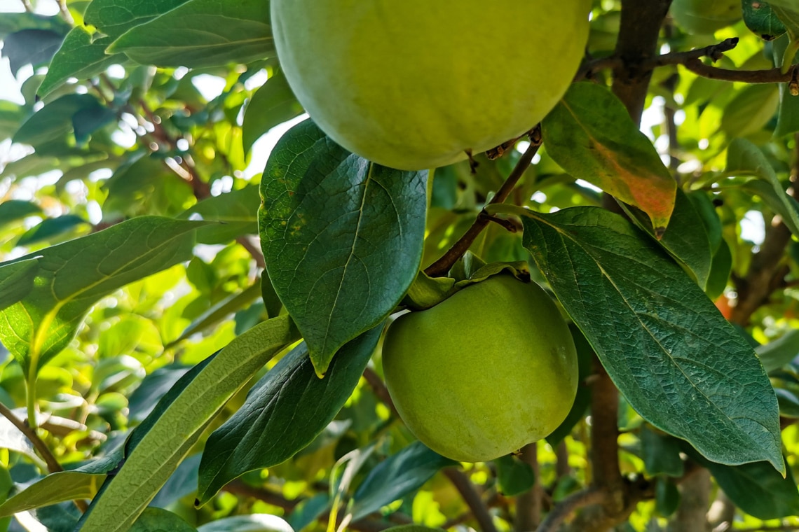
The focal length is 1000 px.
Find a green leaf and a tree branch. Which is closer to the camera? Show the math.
Green leaf: pixel (657, 334), depth ≈ 31.4 cm
Tree branch: pixel (483, 215), depth ≈ 35.8 cm
Compare the depths: 31.4 < 35.8
Closer to the camera: green leaf
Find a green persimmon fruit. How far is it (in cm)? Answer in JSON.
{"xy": [481, 370], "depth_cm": 30.8}
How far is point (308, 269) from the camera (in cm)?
29.7
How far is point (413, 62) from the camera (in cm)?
24.9
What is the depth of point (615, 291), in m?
0.322
